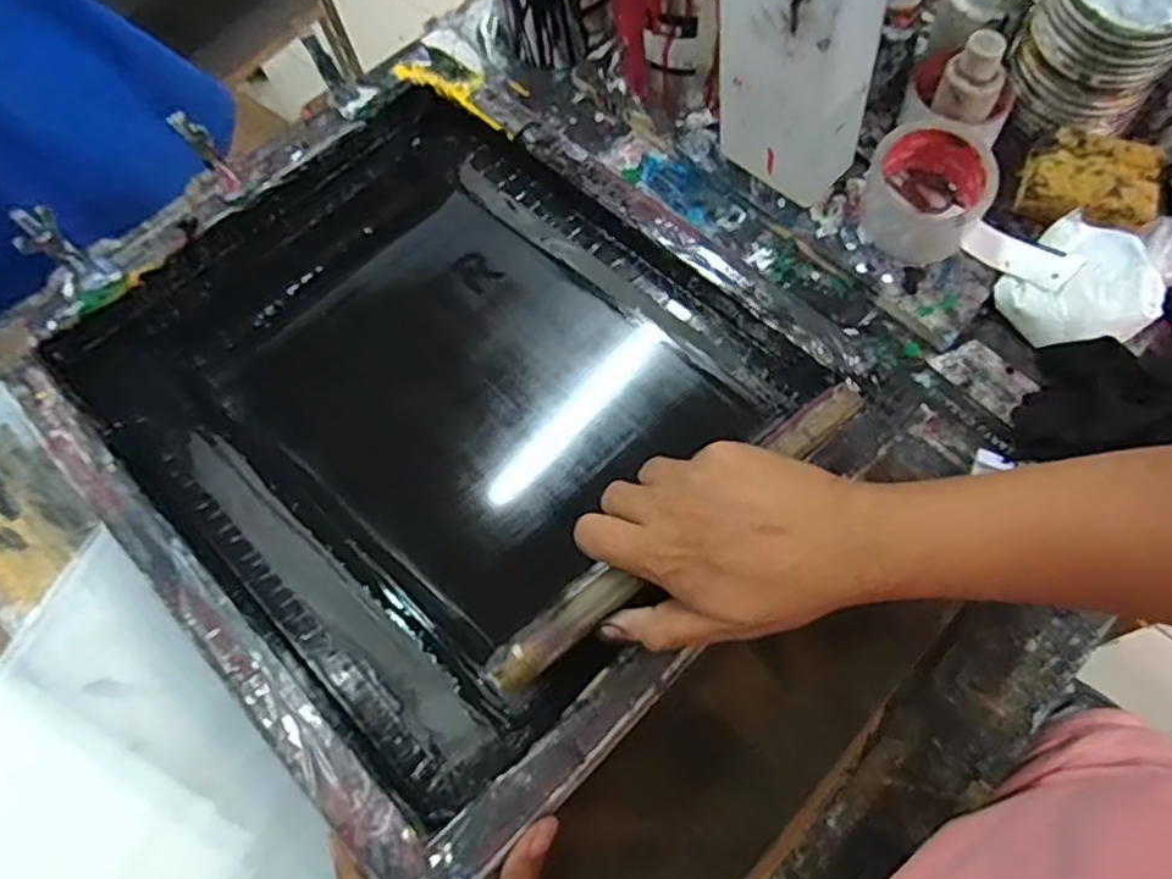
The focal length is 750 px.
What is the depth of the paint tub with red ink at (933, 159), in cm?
55.7
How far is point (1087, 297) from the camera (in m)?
0.526
